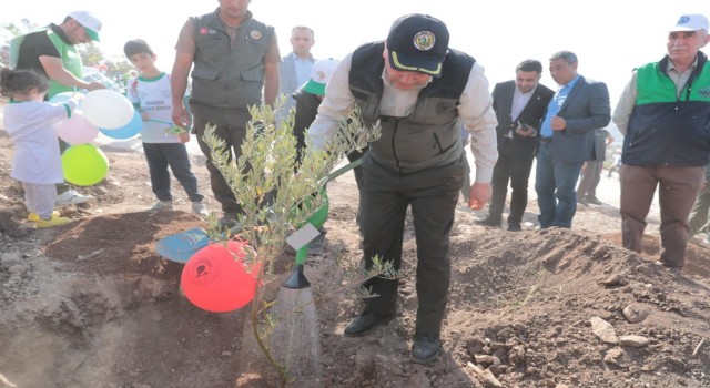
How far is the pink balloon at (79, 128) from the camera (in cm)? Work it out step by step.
Endpoints: (64, 119), (88, 143)
Physical span ≈ 28.8 cm
Span in the image = √((88 − 64)² + (143 − 119)²) = 34 px
Focal length ≈ 470 px
Depth = focal length × physical span ÷ span in the image = 470 × 28.8 ÷ 34 = 398.1 cm
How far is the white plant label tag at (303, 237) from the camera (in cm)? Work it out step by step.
Endpoints: (289, 245), (316, 228)
Physical span ≈ 14.0 cm
Span in the image = √((316 − 289)² + (245 − 228)²) = 32 px
Depth = focal length × physical span ÷ span in the image = 470 × 14.0 ÷ 32 = 205.6 cm
